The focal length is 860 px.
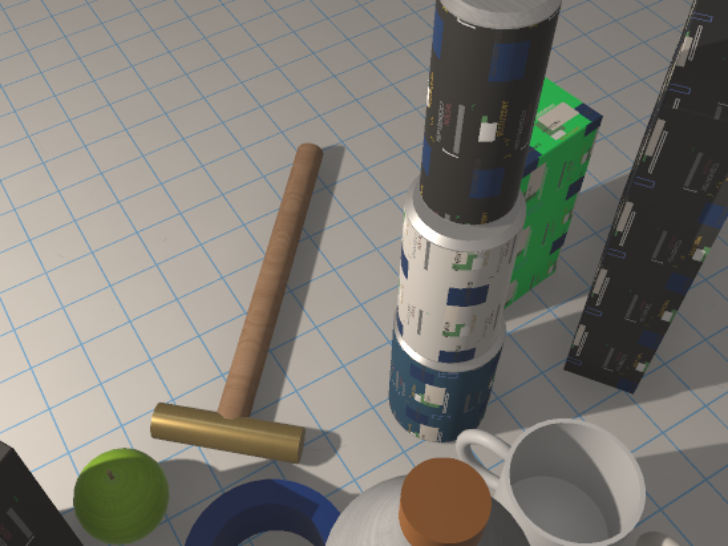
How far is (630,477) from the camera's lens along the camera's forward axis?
0.548 m

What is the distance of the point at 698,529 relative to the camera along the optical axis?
605 millimetres

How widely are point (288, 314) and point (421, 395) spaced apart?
16.4cm

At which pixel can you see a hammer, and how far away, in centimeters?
(253, 346), 65.9 centimeters

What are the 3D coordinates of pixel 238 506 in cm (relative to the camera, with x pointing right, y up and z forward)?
(-8.2, -15.2, 55.9)

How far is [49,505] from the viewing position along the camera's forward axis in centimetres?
49.4

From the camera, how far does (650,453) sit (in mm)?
638

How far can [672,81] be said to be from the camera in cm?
47.2

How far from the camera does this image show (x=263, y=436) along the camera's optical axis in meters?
0.613

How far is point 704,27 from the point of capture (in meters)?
0.500

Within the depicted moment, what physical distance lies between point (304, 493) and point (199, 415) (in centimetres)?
10.7

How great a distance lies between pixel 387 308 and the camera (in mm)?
712

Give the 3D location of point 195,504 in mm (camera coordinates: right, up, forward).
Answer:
(-120, -165, 609)

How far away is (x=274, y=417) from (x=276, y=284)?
0.110m

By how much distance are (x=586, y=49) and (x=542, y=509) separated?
0.510 metres
